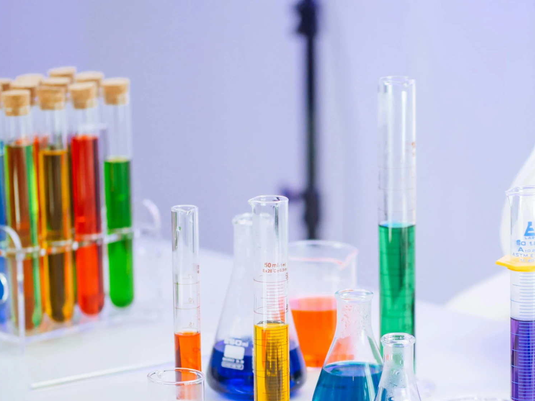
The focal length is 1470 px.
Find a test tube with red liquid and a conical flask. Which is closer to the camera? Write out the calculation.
Test tube with red liquid: at (87, 198), depth ≈ 125.3 cm
Conical flask: at (242, 329), depth ≈ 109.7 cm
Compare the depths: 109.7 < 125.3
Answer: conical flask
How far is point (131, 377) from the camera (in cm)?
116.3
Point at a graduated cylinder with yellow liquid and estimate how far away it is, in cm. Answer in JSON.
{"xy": [272, 337], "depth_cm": 99.5}
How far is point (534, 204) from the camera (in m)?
0.989
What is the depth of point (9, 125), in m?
1.221
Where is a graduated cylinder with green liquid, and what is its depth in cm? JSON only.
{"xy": [395, 203], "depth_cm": 108.3}
